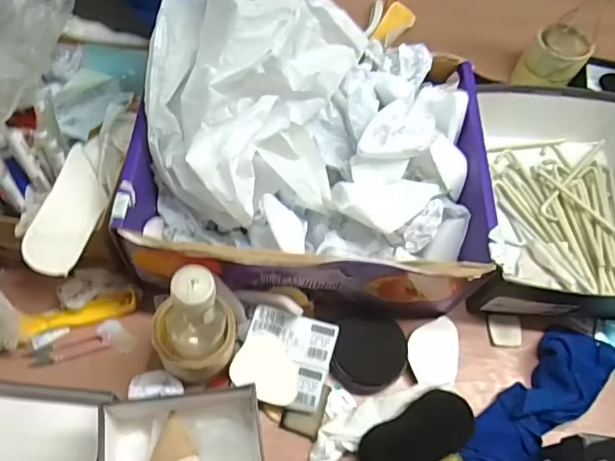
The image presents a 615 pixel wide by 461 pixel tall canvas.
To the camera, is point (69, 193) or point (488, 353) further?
point (488, 353)

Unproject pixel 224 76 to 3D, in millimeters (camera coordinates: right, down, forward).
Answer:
(-83, -152, 505)

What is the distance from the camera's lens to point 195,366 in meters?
0.523

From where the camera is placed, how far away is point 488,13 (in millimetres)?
944

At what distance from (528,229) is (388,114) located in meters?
0.270

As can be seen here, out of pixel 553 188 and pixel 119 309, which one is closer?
pixel 119 309

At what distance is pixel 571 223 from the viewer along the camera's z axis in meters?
0.734

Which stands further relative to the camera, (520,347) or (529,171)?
(529,171)

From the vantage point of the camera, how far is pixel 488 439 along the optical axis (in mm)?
580

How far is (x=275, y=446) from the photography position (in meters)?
0.558

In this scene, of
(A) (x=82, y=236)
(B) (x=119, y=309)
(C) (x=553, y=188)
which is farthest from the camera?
(C) (x=553, y=188)

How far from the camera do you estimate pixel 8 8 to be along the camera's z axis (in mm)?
577

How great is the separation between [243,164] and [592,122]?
0.591 metres

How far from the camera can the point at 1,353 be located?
554mm

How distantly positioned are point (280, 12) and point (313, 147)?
0.153m

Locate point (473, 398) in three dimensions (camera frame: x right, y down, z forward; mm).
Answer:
(194, 200, 617)

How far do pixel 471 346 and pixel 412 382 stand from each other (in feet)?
0.325

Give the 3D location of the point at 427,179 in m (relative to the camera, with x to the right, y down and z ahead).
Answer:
(0.142, -0.061, 0.632)

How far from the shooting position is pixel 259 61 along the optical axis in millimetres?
516

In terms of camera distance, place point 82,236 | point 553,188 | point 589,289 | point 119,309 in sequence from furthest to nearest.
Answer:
1. point 553,188
2. point 589,289
3. point 119,309
4. point 82,236

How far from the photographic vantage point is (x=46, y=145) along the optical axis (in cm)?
54.6

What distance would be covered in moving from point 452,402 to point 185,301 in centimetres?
32.4

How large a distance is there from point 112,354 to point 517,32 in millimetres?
835
